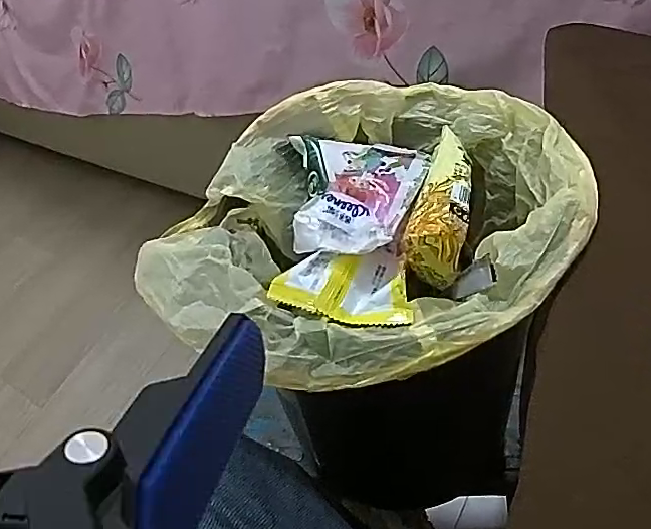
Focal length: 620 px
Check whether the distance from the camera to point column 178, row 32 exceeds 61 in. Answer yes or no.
No.
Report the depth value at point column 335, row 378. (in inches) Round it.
12 in.
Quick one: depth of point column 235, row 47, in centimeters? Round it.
85 cm.
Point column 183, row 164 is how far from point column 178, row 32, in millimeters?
274 mm.
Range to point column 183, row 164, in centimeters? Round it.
110 cm.
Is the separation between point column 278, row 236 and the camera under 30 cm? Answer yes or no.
No.
